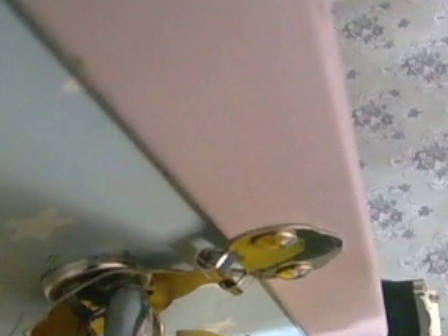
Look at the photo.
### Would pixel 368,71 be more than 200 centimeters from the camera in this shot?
No

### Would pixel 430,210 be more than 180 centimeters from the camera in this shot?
No

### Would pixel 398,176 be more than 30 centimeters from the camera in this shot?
Yes

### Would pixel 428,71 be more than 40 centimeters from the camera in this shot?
Yes

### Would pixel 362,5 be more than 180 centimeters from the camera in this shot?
No

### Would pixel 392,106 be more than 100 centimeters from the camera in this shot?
No

